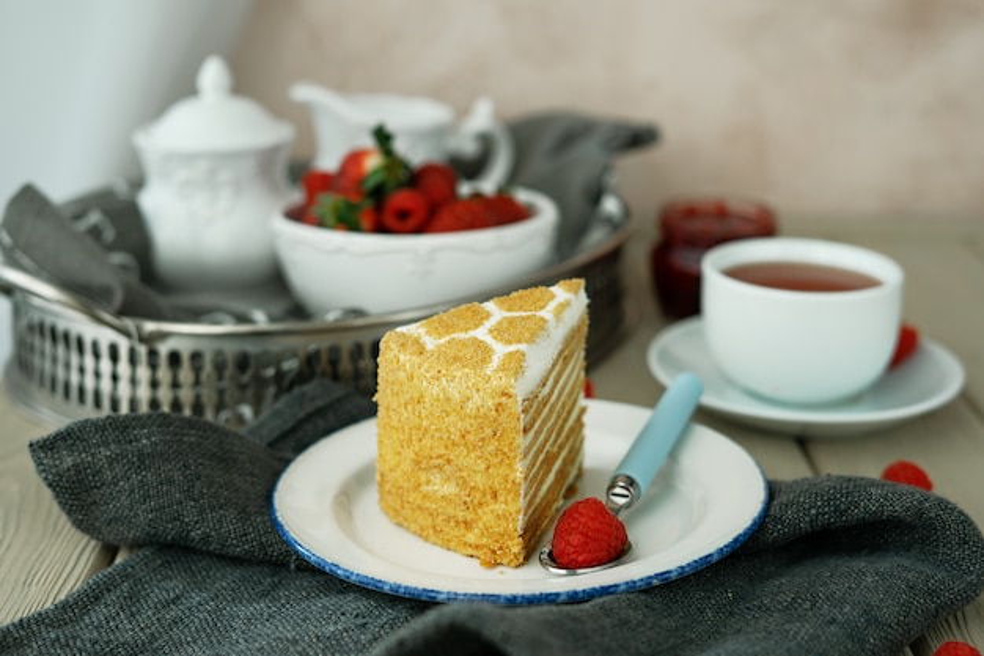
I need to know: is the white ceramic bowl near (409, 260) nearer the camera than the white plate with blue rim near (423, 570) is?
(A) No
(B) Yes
(A)
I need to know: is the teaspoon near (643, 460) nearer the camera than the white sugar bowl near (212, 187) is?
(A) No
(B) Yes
(B)
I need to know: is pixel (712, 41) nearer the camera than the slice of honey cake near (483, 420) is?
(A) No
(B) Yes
(A)
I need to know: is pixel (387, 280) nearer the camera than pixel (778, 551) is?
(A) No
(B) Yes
(A)
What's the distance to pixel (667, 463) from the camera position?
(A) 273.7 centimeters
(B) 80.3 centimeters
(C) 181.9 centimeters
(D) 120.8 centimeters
(B)
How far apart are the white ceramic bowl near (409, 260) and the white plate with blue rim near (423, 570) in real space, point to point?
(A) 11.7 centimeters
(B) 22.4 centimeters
(B)
